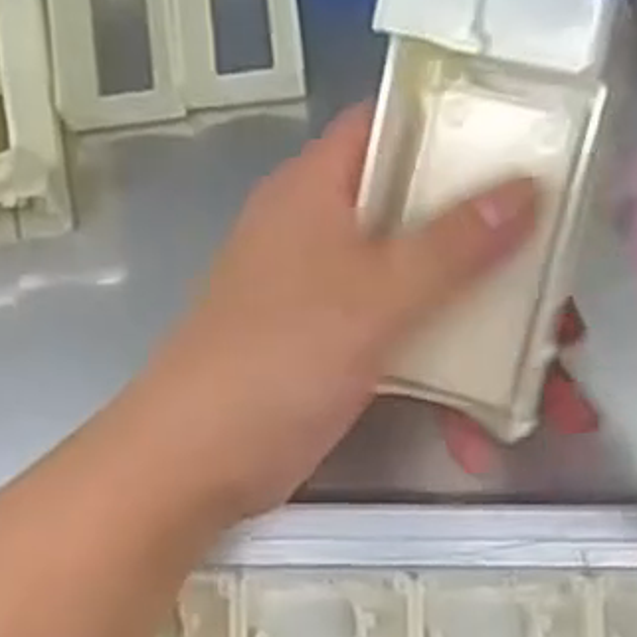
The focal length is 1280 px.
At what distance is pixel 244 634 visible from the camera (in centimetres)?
36.1

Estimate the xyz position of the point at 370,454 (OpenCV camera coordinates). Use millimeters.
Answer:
(18, 47, 439)

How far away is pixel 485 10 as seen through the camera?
270 mm

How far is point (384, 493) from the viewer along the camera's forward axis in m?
0.440

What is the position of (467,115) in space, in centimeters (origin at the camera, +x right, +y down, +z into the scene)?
(3.5, -4.8, 30.6)

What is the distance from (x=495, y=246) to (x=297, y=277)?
46mm

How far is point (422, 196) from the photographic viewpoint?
1.022 ft

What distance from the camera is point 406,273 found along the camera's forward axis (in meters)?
0.295

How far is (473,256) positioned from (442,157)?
1.11 inches

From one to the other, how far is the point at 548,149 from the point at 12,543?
156 mm

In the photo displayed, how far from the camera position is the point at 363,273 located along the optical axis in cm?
29.5

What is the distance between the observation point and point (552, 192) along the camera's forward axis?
1.002ft

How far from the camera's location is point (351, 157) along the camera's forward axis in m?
0.305

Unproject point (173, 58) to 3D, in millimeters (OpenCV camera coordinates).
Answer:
(-60, -107, 533)

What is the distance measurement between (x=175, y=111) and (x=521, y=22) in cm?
29.1

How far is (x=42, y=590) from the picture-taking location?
0.957 feet
